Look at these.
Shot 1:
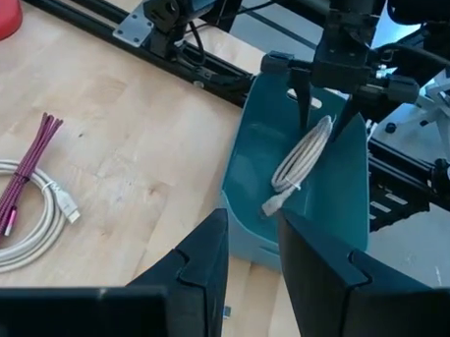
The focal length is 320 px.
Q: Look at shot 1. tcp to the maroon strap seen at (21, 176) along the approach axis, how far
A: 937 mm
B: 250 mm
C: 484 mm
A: B
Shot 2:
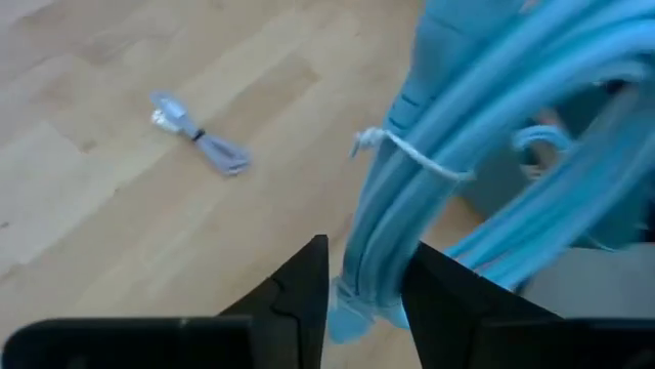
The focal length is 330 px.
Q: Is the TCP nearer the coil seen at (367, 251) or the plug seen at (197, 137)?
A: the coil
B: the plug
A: A
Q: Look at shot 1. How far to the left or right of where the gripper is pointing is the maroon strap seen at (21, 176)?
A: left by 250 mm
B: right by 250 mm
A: A
